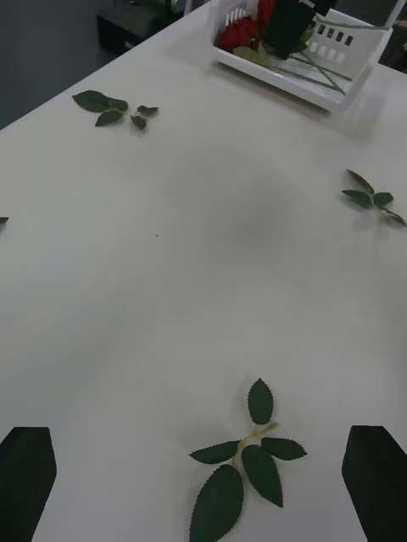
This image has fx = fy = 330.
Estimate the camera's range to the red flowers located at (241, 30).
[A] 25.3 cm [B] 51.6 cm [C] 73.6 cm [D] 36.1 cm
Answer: [C] 73.6 cm
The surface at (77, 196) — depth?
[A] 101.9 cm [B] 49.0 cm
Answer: [B] 49.0 cm
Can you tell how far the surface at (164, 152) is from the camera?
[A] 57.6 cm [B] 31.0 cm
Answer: [A] 57.6 cm
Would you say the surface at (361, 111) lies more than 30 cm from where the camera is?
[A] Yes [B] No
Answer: [A] Yes
